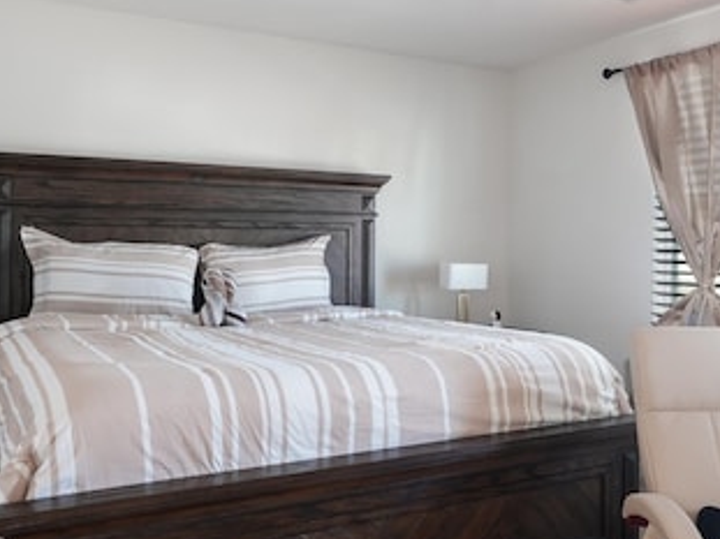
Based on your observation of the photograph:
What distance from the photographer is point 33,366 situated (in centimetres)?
253

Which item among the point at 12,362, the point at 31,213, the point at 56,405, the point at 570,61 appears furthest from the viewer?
the point at 570,61

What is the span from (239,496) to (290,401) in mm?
314

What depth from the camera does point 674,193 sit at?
13.2ft

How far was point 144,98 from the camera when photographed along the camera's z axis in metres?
4.49

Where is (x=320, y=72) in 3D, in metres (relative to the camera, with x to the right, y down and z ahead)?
(-0.25, -1.30, 4.96)

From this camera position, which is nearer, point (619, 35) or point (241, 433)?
point (241, 433)

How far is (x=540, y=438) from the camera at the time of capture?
8.82 feet

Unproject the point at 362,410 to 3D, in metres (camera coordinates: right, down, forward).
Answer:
(0.01, 0.45, 2.46)

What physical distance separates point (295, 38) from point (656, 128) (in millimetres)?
2306

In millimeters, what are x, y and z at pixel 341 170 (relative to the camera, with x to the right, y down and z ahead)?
(-112, -668, 5035)

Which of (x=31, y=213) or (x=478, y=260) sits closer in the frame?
(x=31, y=213)

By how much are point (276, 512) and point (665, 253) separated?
9.76 feet

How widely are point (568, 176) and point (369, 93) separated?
147 centimetres

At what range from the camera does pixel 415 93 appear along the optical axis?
17.3 feet

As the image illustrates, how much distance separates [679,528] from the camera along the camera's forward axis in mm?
2020

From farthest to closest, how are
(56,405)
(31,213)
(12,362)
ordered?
(31,213) > (12,362) > (56,405)

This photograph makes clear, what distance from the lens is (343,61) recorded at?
5.02 meters

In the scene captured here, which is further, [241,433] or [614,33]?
[614,33]

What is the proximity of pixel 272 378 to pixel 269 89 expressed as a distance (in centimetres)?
286

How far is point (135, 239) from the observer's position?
4.33m

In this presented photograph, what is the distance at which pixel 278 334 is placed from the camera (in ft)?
11.6

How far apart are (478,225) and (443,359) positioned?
9.70 ft
